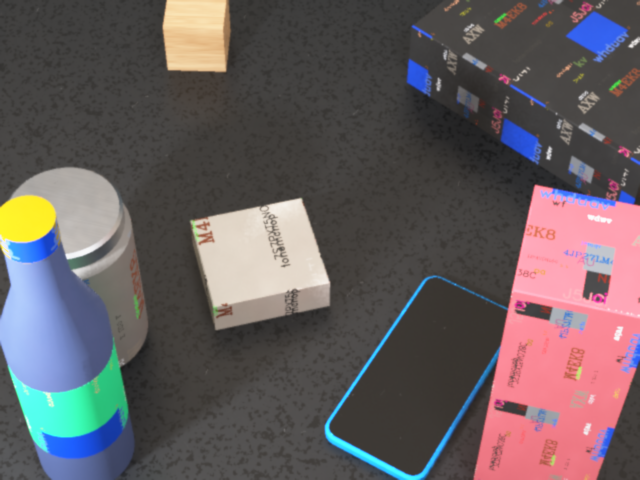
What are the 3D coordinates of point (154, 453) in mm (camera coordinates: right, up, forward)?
(-104, -134, 843)

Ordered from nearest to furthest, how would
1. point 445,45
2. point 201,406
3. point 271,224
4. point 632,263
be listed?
point 632,263 < point 201,406 < point 271,224 < point 445,45

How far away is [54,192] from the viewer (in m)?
0.804

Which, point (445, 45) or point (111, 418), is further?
point (445, 45)

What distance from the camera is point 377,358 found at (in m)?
0.878

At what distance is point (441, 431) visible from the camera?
84.5 cm

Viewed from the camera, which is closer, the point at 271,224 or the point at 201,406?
the point at 201,406

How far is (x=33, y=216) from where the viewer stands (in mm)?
664

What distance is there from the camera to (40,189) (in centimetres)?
80.5

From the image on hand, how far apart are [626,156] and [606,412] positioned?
0.817ft

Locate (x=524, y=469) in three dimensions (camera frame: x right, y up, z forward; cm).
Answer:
(12.2, -13.7, 79.8)

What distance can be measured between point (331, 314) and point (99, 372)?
212mm

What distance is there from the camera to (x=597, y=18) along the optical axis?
1001 millimetres

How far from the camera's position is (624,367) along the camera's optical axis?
691 mm

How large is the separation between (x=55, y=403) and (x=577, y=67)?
17.96 inches

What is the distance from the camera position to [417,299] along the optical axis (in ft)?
2.976

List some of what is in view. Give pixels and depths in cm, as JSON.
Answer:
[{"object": "phone", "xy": [420, 380], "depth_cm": 86.8}, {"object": "cube", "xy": [197, 34], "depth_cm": 101.9}]

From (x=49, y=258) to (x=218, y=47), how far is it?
394 millimetres
